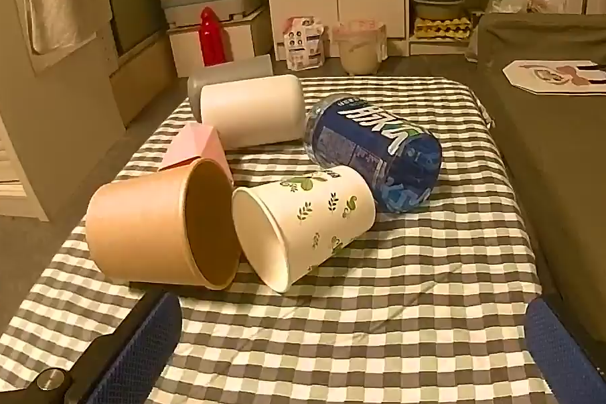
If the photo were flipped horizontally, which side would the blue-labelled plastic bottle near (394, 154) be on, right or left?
Left

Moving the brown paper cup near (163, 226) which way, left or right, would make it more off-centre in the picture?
Left

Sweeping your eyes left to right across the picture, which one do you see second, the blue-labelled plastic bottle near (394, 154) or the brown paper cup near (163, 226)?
The blue-labelled plastic bottle

